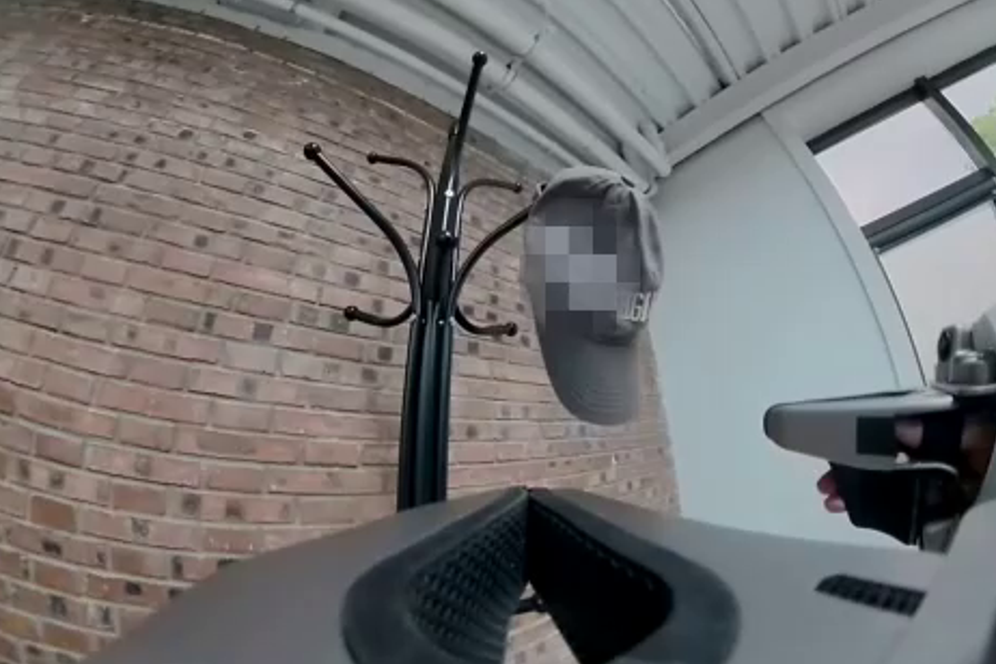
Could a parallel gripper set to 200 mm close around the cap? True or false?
true
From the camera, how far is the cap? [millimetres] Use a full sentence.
The cap appears at a camera distance of 277 mm.
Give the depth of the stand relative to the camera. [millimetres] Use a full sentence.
Judging by eye, the stand is 358 mm from the camera.
